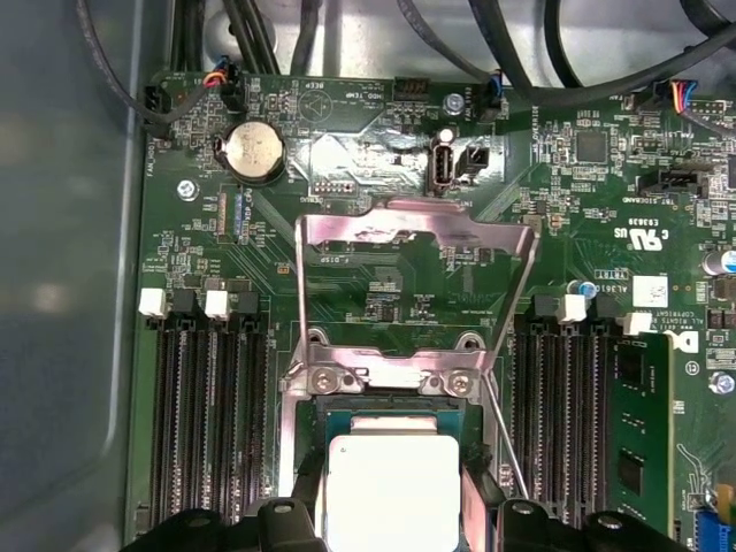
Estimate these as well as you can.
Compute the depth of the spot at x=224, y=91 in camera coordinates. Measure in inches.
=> I'd say 6.0 inches.
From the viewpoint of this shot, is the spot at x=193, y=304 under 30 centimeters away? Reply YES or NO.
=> YES.
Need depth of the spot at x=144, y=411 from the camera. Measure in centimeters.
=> About 15.6 centimeters.
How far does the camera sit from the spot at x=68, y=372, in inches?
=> About 5.0 inches from the camera.
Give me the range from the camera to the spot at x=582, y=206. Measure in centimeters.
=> Looks like 16.7 centimeters.
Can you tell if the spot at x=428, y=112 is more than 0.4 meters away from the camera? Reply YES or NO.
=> NO.
